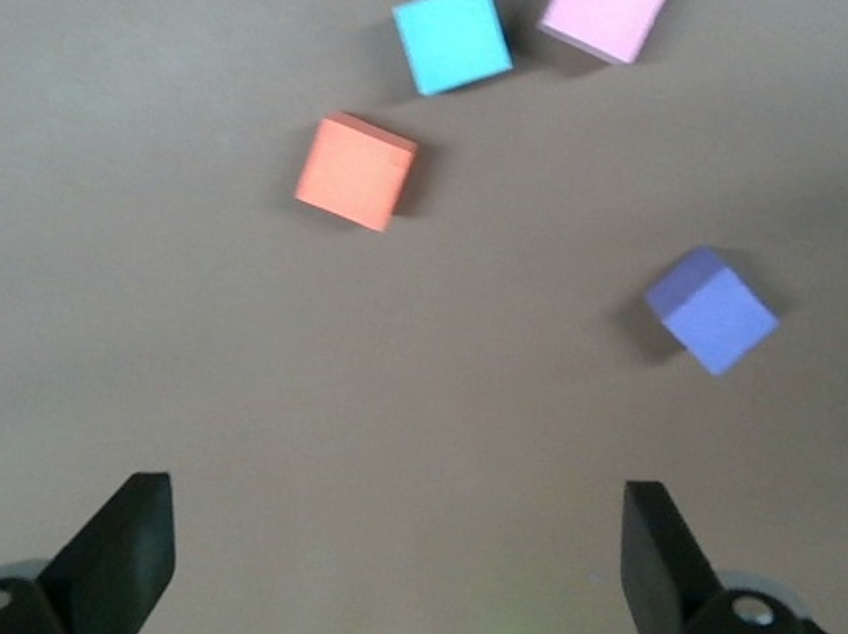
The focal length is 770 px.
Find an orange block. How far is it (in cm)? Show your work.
Location: (358, 162)
Edges: (311, 152), (400, 188)
Apparent size = √((400 - 311)² + (188 - 152)²) = 96 px
Real size ≈ 6.6 cm
Depth = focal length · real size / apparent size = 770 · 6.6 / 96 = 52.9 cm
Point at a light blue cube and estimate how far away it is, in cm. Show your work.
Location: (451, 32)
Edges: (406, 53), (499, 22)
Apparent size = √((499 - 406)² + (53 - 22)²) = 98 px
Real size ≈ 6.5 cm
Depth = focal length · real size / apparent size = 770 · 6.5 / 98 = 51.1 cm
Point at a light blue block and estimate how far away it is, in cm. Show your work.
Location: (702, 301)
Edges: (672, 269), (748, 350)
Apparent size = √((748 - 672)² + (350 - 269)²) = 111 px
Real size ≈ 7.8 cm
Depth = focal length · real size / apparent size = 770 · 7.8 / 111 = 54.1 cm
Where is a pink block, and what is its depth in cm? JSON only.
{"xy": [605, 4], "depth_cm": 49.2}
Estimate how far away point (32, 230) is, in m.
0.598
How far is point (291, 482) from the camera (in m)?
0.640
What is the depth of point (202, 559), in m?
0.658
